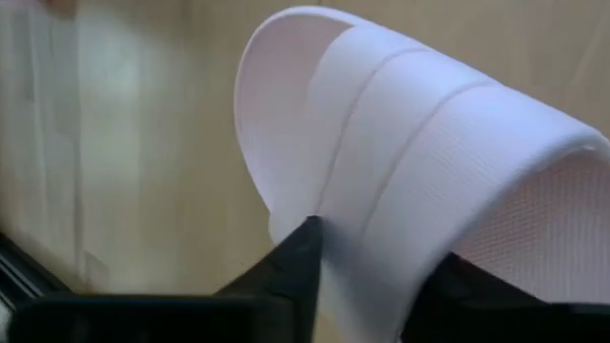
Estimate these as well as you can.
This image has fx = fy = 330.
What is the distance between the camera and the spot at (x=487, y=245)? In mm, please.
Depth: 105 millimeters.
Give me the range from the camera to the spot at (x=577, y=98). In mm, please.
It's 111 millimeters away.
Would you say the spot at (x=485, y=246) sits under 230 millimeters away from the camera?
yes
